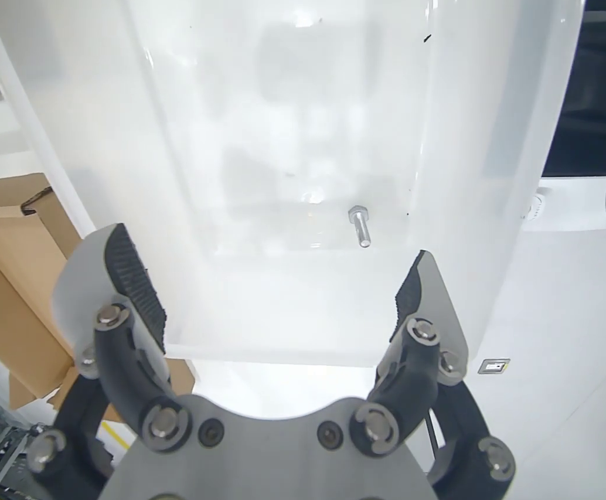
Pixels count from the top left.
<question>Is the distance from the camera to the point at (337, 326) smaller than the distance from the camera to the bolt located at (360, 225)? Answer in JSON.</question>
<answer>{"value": false}</answer>
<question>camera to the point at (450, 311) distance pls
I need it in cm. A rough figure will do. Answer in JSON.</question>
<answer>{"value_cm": 10}</answer>
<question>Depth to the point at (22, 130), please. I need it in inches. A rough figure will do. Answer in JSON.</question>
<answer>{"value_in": 7}</answer>
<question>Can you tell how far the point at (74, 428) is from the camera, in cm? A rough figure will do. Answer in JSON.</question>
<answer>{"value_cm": 6}</answer>
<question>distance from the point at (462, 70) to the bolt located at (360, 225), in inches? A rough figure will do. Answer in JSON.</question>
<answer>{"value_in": 4}</answer>
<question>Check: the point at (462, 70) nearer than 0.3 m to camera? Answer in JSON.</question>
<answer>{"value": true}</answer>
